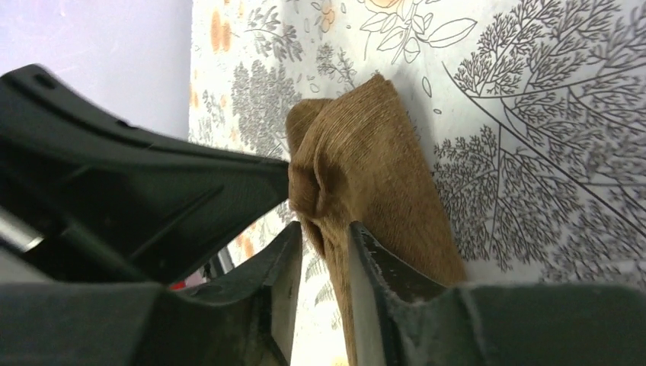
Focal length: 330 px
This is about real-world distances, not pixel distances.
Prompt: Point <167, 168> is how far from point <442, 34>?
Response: 11.9 cm.

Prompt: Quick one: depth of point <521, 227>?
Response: 10.6 cm.

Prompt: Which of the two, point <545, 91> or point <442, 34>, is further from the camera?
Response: Point <442, 34>.

